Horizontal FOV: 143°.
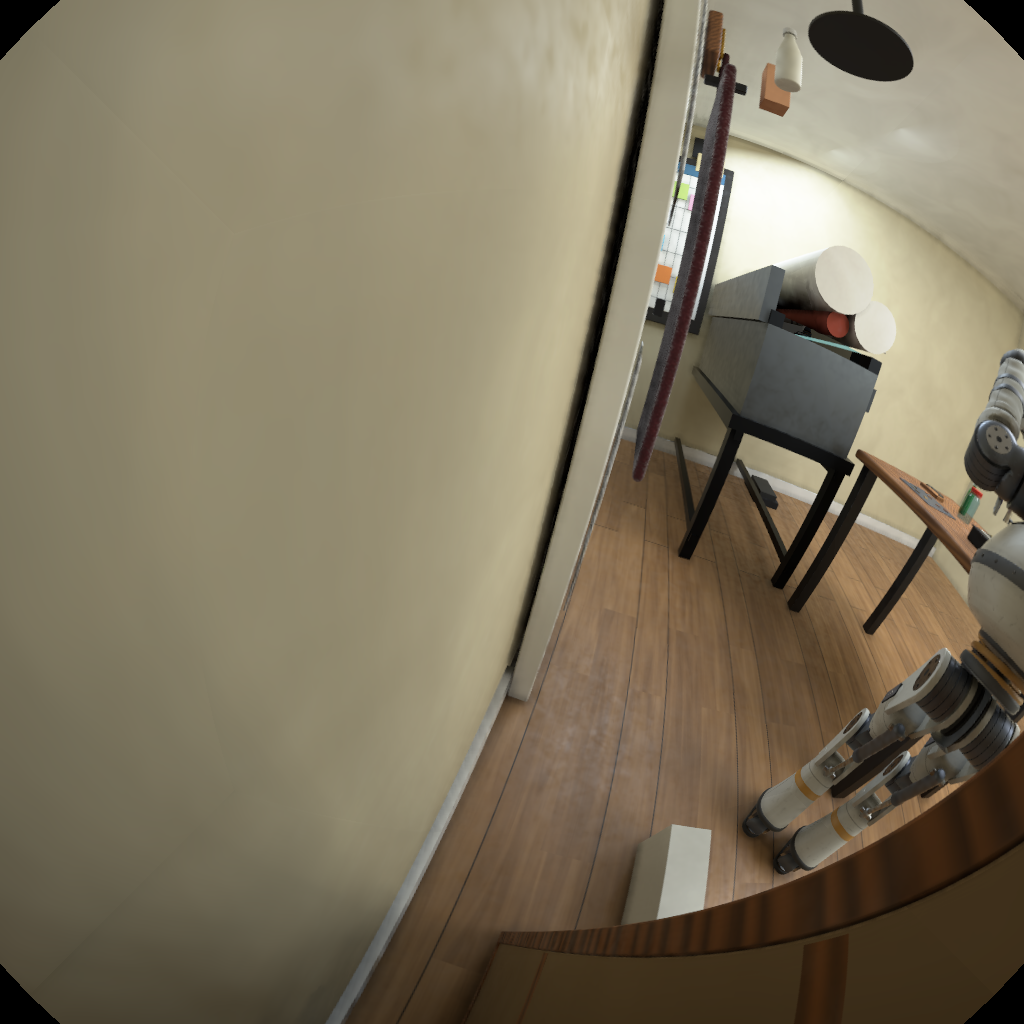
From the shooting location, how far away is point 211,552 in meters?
0.084

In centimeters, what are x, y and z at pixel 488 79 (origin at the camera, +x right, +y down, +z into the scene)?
(-1.0, -18.4, 10.5)

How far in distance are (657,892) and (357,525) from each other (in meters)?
0.884

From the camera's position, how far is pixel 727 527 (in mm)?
2175

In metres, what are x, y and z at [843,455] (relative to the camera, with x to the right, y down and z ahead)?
(1.436, -0.245, 1.368)

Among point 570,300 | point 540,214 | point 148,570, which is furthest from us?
point 570,300

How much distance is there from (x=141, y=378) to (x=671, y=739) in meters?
1.290

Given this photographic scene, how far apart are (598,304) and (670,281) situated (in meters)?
2.397

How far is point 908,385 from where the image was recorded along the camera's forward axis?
2.078m

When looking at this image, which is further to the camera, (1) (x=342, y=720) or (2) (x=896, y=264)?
(2) (x=896, y=264)

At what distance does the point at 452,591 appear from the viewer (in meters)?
0.316

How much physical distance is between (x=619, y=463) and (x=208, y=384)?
8.979ft

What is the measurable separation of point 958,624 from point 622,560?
283.8 cm

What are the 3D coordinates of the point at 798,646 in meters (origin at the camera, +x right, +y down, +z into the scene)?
(1.215, 0.571, 1.388)

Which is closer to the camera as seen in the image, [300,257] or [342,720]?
[300,257]

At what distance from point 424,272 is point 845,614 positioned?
7.848ft

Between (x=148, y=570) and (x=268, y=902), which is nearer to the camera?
(x=148, y=570)

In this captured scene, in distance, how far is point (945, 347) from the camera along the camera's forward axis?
178.1cm

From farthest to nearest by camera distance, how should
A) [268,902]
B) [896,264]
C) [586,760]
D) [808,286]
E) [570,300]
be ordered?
[896,264] → [808,286] → [586,760] → [570,300] → [268,902]

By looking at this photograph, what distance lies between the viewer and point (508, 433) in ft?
1.101

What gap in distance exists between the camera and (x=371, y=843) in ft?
0.924

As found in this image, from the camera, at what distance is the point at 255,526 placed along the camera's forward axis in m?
0.098

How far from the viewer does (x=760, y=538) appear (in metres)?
2.136
